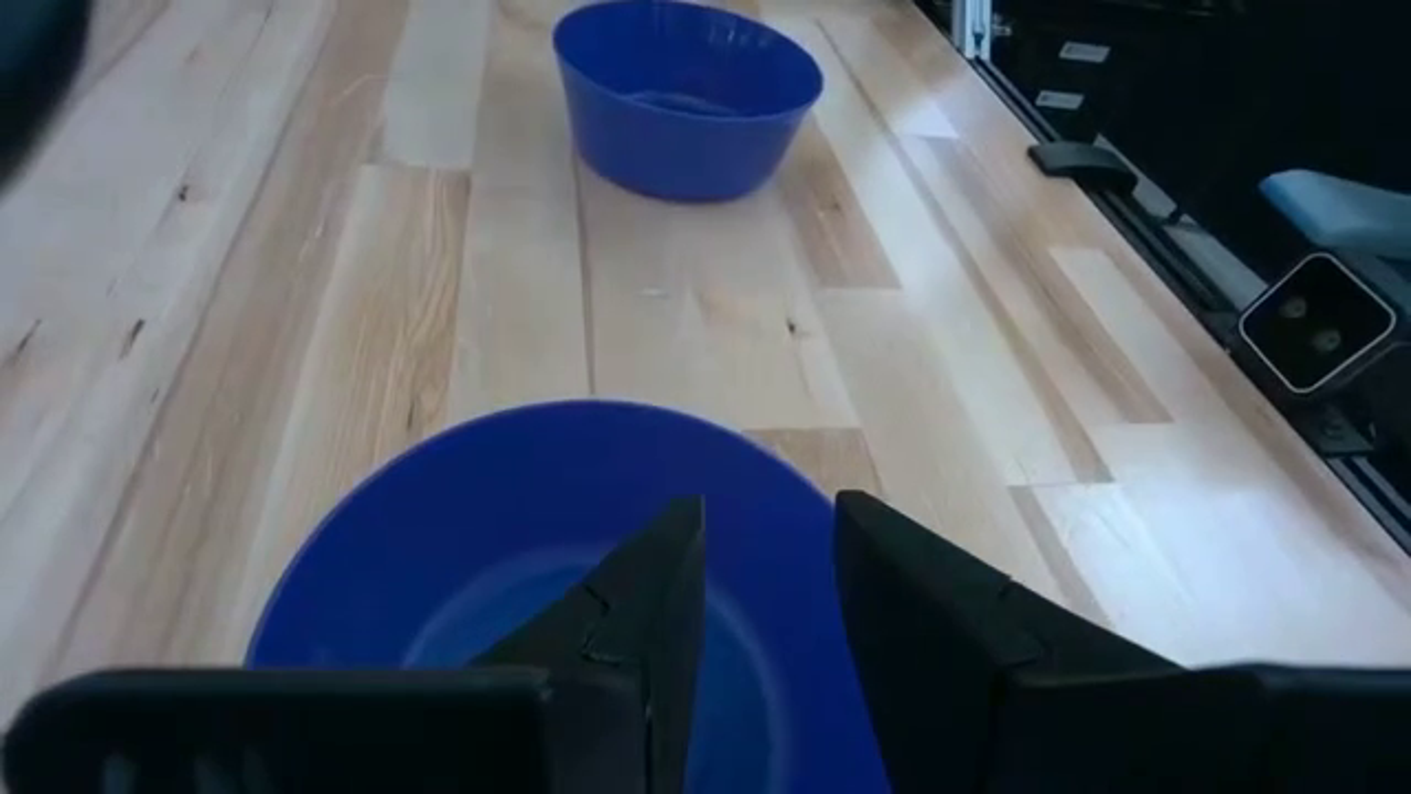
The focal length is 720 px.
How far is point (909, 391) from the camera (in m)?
0.259
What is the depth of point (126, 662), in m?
0.157
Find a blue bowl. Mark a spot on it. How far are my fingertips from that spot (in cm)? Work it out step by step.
Where the fingertips would meet: at (776, 528), depth ~ 11.0 cm
Blue bowl: at (693, 87), depth ~ 37.2 cm
Forward = object depth - fingertip depth = 37.2 - 11.0 = 26.2 cm
Right of the fingertips ~ -1.9 cm
Down from the fingertips ~ -18.4 cm
Total distance = sqrt(forward**2 + right**2 + down**2) = sqrt(26.2**2 + (-1.9)**2 + (-18.4)**2) = 32.1 cm
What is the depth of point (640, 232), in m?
0.297
